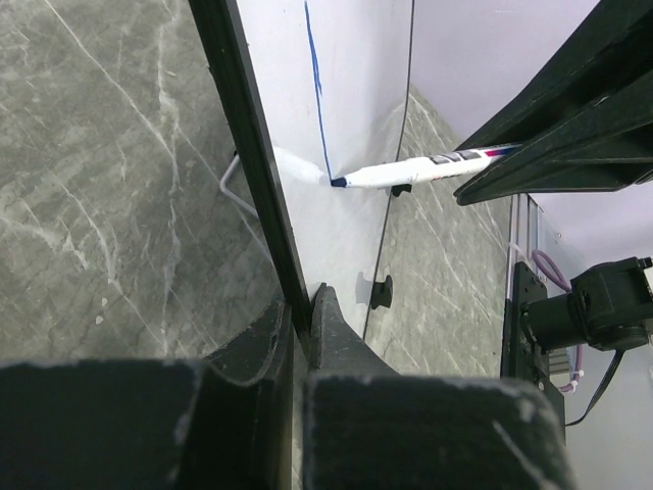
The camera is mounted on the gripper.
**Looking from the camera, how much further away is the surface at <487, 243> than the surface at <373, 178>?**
0.404 m.

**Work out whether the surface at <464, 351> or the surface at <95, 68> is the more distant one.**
The surface at <464, 351>.

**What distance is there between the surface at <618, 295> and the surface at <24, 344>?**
0.505 m.

